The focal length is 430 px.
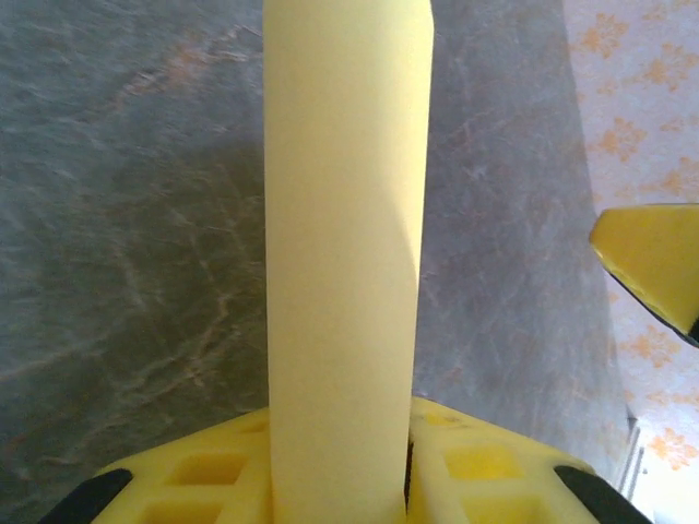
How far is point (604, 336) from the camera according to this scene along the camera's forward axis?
20.15 inches

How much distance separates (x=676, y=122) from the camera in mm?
532

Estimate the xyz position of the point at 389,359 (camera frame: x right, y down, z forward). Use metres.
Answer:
(0.006, 0.013, 0.057)

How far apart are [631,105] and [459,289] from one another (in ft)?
1.63

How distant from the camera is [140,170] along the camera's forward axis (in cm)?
11.6

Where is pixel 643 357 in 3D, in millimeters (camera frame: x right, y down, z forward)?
(416, 131, 590)

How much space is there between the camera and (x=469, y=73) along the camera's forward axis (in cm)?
29.2

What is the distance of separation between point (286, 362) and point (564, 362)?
0.39 metres

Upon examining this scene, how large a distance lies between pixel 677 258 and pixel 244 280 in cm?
17.4

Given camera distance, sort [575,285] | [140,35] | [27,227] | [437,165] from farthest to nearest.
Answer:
[575,285] → [437,165] → [140,35] → [27,227]

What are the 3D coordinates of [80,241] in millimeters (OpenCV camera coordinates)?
(-64, -5, 103)

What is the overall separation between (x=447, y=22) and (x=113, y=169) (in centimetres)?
24.6

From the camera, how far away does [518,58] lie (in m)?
0.38

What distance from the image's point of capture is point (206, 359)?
0.407 feet

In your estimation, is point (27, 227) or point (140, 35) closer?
point (27, 227)

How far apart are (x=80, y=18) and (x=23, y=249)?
61 millimetres

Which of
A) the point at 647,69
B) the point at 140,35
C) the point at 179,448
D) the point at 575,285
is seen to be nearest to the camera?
the point at 179,448

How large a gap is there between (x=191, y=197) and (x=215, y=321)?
0.123 feet

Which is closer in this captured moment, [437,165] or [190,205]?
[190,205]

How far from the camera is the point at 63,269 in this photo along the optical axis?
9.9 cm

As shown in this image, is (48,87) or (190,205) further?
(190,205)

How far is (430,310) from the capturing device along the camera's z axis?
8.62 inches

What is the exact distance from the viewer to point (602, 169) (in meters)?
0.59
